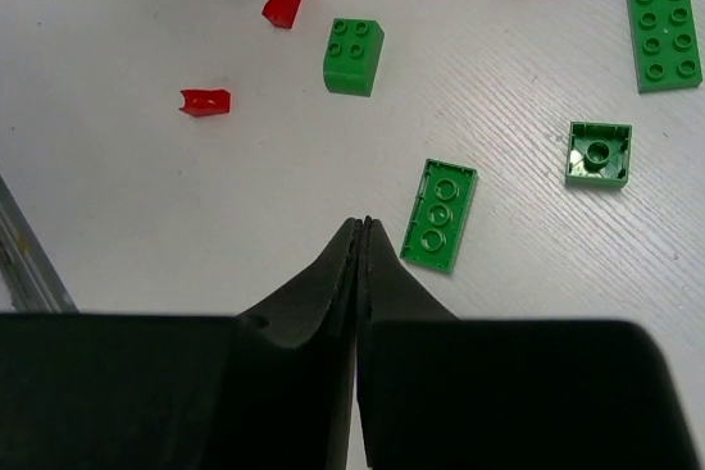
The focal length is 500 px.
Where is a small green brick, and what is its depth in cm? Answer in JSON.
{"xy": [599, 147], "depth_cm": 28.0}
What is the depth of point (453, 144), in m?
0.322
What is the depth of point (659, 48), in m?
0.282
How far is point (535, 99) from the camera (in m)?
0.311
